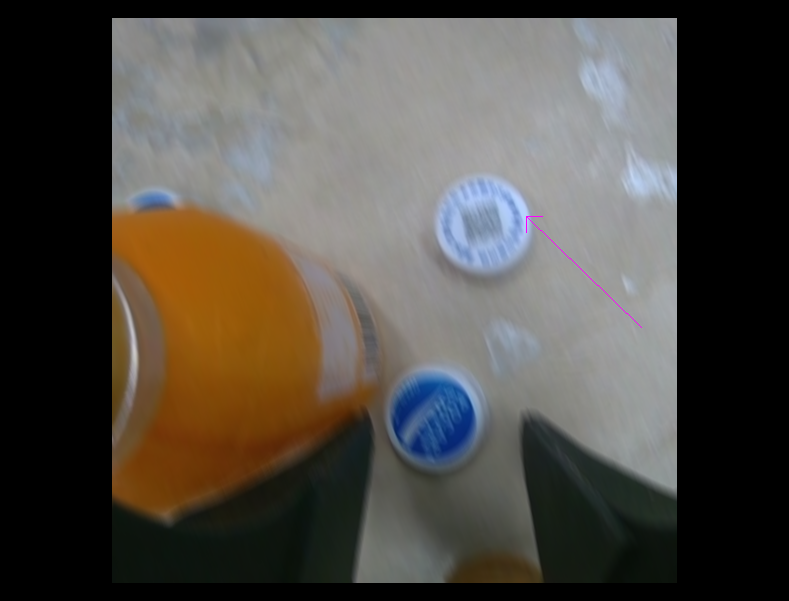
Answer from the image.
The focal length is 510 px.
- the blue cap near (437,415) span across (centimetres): 2.9
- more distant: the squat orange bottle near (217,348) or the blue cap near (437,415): blue cap
